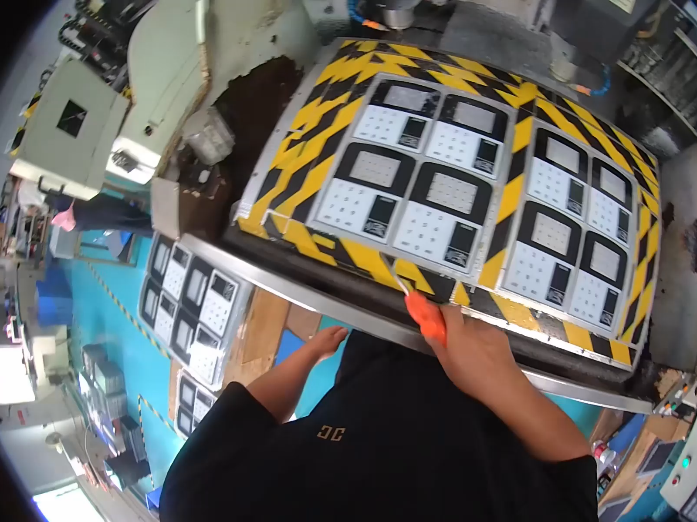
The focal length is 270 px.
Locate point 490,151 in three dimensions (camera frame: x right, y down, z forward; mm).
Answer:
(276, -221, 447)

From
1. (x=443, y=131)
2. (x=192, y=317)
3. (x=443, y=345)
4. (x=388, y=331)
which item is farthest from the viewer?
(x=192, y=317)

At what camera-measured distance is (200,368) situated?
594 mm

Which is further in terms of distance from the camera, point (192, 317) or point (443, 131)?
point (192, 317)

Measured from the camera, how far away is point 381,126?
0.503m

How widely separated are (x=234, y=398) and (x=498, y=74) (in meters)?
0.819

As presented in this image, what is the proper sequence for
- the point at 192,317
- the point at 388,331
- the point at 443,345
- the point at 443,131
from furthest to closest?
the point at 192,317 → the point at 443,131 → the point at 388,331 → the point at 443,345

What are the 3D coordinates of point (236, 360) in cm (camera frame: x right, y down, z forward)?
(-29.6, 25.6, 62.8)

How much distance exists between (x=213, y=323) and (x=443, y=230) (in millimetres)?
564

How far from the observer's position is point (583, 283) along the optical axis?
1.219ft

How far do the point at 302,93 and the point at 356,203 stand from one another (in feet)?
1.094

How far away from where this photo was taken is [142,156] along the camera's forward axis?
833mm

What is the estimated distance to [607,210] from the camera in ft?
1.190

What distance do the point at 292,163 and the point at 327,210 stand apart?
14.0 centimetres

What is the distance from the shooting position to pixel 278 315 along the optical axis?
2.427ft

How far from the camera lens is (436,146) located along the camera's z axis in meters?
0.473

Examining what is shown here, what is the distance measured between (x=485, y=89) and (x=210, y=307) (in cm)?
82.4

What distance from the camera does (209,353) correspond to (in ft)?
1.940

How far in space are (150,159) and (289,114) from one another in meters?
0.750

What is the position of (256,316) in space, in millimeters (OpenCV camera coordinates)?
(-234, 139, 647)

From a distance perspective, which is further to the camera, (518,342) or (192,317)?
(192,317)

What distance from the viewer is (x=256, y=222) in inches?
21.27
